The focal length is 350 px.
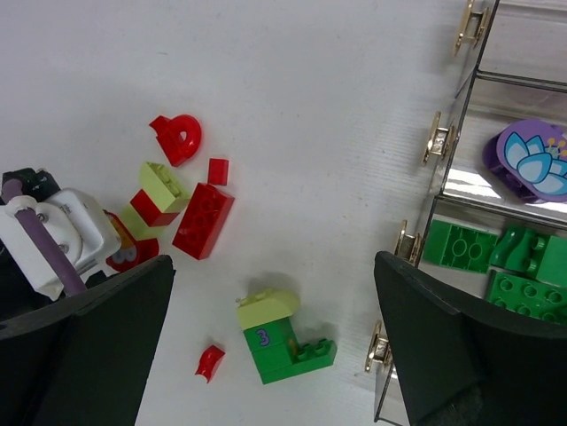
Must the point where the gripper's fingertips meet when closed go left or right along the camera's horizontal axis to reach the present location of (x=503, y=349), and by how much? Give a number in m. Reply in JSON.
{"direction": "right", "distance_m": 0.044}

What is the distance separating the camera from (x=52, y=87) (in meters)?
0.381

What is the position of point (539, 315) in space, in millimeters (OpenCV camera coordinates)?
(186, 73, 253)

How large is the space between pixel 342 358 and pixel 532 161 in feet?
0.698

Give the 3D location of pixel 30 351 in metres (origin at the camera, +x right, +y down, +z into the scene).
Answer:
(-0.049, 0.026, 0.066)

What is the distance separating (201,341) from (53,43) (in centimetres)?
35.7

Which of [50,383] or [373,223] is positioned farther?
[373,223]

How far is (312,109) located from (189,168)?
130 mm

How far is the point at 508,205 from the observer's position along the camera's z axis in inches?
10.60

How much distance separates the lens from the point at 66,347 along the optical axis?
7.7cm

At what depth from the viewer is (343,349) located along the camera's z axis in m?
0.306

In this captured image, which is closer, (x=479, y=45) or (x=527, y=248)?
(x=479, y=45)

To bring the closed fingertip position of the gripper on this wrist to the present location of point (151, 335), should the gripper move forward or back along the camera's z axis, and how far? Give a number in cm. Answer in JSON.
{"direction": "back", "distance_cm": 2.5}

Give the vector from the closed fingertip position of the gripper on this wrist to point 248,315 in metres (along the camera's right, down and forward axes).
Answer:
(-0.026, 0.065, 0.146)

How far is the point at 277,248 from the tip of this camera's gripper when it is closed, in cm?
17.1

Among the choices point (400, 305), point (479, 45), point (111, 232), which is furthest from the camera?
point (479, 45)

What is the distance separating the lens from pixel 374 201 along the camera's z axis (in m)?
0.296

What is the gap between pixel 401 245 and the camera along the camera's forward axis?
25.4cm

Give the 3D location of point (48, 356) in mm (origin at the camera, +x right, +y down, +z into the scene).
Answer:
(-49, 29, 71)

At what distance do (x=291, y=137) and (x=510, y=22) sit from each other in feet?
0.626

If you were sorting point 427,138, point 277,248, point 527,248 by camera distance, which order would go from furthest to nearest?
point 277,248 > point 427,138 > point 527,248

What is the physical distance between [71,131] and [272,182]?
23.5cm

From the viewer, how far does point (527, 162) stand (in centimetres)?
23.5

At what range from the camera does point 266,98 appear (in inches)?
12.53

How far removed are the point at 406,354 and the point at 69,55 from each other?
436mm

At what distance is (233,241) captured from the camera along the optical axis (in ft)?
1.084

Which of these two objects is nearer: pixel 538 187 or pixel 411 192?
pixel 538 187
